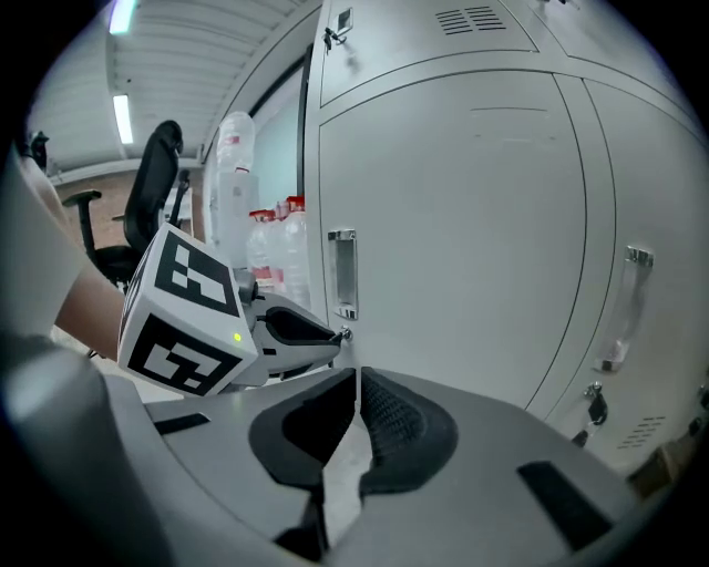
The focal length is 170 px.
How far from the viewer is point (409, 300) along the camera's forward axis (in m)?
0.18

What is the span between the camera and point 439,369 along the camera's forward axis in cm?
17.6

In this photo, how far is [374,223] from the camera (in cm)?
18.2

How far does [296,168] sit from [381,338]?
1714 millimetres

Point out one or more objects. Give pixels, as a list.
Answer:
- ceiling strip (122, 116)

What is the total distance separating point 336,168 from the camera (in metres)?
0.19

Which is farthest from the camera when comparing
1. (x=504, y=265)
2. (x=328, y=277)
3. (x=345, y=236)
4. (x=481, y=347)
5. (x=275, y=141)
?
(x=275, y=141)

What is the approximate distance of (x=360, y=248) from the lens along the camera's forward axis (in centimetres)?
20.2

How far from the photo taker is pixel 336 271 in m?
0.23

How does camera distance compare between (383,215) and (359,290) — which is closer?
(383,215)

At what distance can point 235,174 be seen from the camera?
0.87 meters

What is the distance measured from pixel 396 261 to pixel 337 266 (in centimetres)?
8.7

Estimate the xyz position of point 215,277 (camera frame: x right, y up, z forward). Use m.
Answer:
(-0.102, 0.007, 0.100)

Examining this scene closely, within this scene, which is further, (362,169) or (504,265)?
(362,169)

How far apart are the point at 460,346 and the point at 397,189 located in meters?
0.18

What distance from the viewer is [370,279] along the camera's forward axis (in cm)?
20.4

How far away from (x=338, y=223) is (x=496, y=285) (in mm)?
192

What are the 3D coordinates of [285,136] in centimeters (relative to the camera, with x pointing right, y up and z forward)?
(-76.6, 161.1, 135.7)
